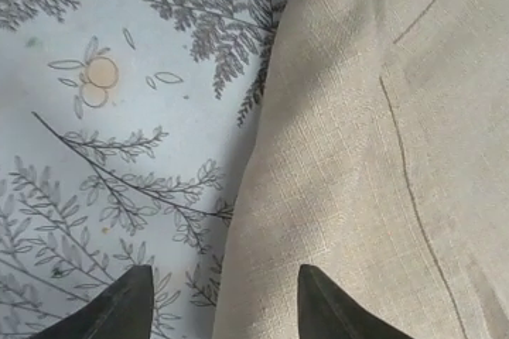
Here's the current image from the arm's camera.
the beige woven napkin seen at x=470, y=137 distance from lens (inches) = 9.3
the beige woven napkin seen at x=470, y=137 offset from gripper (L/R) (inches) = right: 4.1
